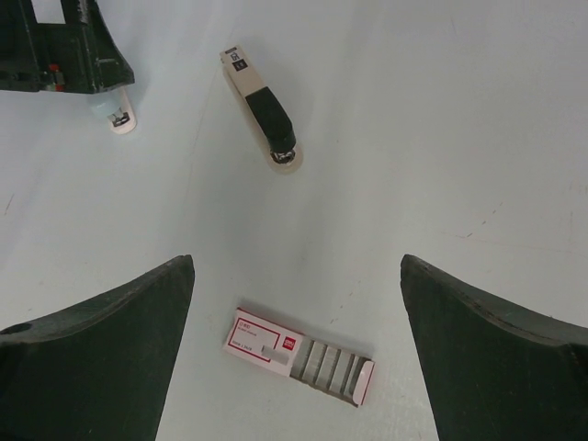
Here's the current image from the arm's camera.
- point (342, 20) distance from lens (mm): 424
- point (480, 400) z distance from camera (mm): 84
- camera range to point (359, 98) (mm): 394
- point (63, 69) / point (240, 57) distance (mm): 166
